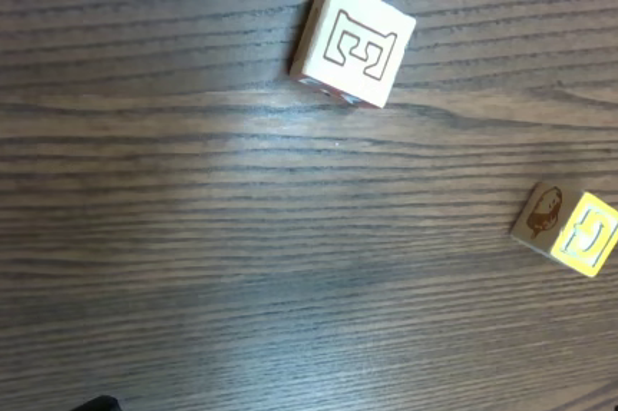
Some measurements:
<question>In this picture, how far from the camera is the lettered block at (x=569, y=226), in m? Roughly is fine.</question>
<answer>Depth: 0.19 m.</answer>
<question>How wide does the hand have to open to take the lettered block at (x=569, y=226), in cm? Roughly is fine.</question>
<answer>Looks like 4 cm.</answer>
